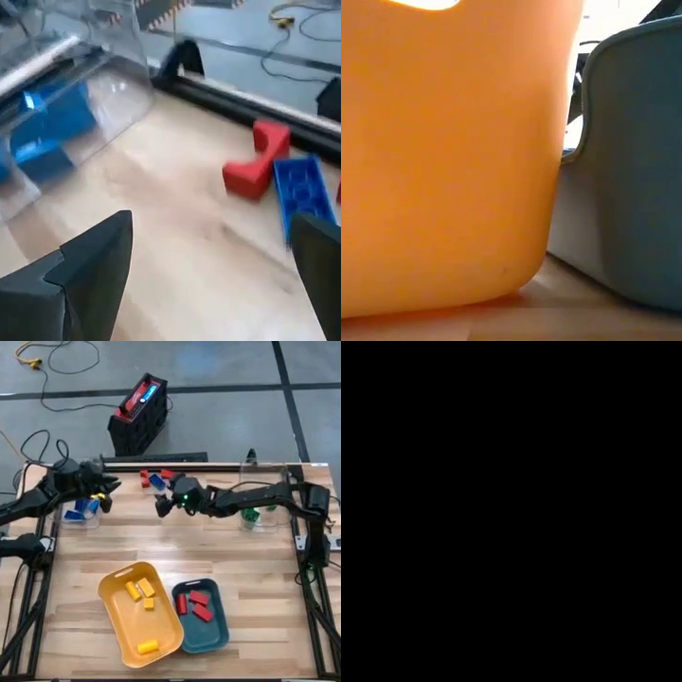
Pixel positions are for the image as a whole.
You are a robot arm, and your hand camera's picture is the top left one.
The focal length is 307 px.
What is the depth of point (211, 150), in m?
0.29
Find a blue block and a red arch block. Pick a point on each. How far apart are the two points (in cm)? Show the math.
Blue block: pixel (300, 193), depth ≈ 21.7 cm
Red arch block: pixel (258, 161), depth ≈ 23.3 cm
Offset in the image plane ≈ 3.5 cm
Depth offset = 23.3 - 21.7 = 1.6 cm
Straight-line distance = sqrt(offset in the image plane^2 + depth offset^2) = sqrt(3.5^2 + 1.6^2) = 3.8 cm
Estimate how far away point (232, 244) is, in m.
0.23
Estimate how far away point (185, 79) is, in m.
0.36
